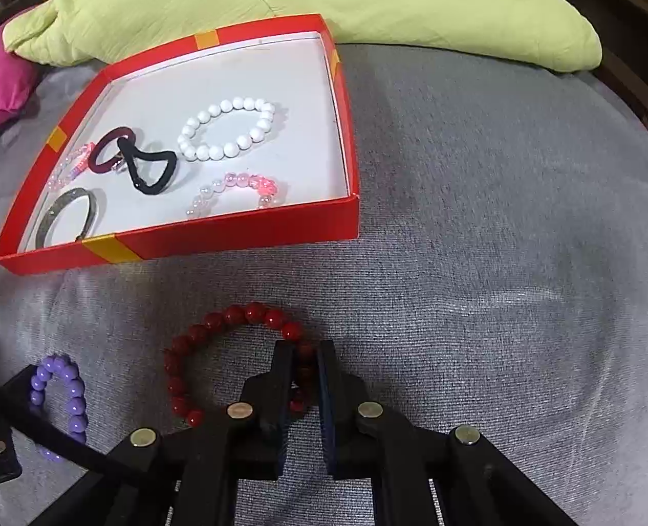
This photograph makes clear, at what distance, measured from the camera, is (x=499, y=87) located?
23.1 centimetres

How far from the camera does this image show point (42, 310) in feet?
0.456

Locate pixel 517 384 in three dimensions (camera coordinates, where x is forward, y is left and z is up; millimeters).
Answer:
(113, -87, -53)

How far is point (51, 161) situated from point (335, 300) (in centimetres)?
28.7

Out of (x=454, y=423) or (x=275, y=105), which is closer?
(x=454, y=423)

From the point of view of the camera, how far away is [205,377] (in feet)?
0.397

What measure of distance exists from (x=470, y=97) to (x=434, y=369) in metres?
0.221

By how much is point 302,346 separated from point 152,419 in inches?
3.01

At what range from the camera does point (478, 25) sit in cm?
23.1

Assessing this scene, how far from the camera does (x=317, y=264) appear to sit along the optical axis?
14.5cm

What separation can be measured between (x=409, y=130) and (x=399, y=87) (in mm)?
60

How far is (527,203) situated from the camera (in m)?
0.161

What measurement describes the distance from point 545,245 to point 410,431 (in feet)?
0.464

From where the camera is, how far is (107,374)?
121mm

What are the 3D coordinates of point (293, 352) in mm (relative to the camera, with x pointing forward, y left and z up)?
(111, 11, -33)

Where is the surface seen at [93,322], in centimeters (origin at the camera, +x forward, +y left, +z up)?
(13.5, 12.4, -3.2)

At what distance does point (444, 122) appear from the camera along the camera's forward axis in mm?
198

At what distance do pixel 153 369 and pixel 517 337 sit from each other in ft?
0.551

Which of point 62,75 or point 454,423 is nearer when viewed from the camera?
point 454,423

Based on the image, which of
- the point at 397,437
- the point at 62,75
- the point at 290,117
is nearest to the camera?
the point at 397,437

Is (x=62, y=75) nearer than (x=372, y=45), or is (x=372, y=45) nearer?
(x=372, y=45)

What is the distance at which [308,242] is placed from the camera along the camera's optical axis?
0.150 metres

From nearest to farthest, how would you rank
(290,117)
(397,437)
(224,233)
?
(397,437) < (224,233) < (290,117)
